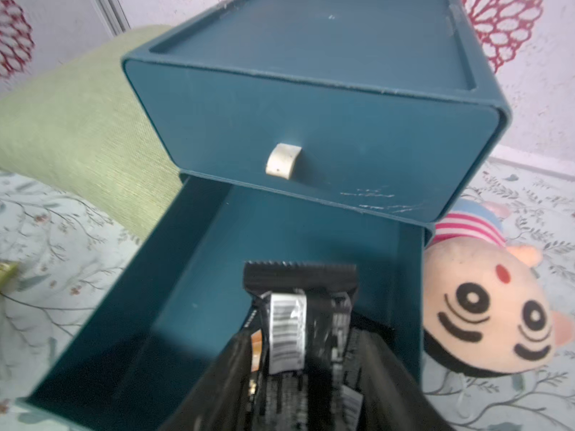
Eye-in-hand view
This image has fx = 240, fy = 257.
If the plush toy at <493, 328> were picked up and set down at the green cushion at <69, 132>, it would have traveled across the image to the left.
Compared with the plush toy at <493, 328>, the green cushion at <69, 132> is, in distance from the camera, farther.
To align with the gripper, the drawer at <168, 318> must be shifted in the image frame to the right.
